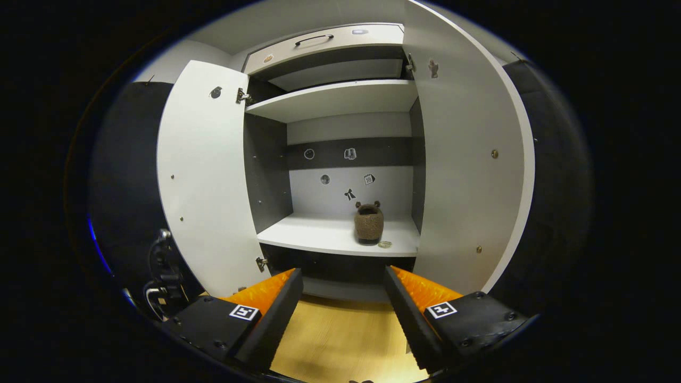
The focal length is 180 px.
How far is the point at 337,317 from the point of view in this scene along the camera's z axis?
1.388 ft

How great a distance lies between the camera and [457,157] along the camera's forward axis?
0.19 metres

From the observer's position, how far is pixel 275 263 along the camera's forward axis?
0.54m

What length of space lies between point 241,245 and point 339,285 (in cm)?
32.4

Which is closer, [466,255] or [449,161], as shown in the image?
[466,255]

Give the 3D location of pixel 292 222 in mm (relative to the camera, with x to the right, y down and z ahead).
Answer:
(-185, 112, 614)

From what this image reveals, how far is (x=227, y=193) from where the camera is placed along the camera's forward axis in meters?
0.36

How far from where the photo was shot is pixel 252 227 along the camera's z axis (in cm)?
44.8

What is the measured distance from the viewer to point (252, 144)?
45.6 cm

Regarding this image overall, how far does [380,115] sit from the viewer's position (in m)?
0.57

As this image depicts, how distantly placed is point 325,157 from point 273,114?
281mm

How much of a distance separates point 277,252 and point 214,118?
53.7 cm

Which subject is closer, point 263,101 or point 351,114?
point 263,101

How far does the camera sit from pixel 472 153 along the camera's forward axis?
146 millimetres

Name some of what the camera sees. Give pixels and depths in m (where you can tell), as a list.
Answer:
- floor (340, 346)
- small round disc (384, 244): 0.418 m
- open cabinet (271, 170): 0.574 m
- shelf (319, 236): 0.488 m

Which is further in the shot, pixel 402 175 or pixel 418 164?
pixel 402 175

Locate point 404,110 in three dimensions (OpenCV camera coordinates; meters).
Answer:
(0.230, -0.356, 0.518)

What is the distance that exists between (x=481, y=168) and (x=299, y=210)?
69.7cm
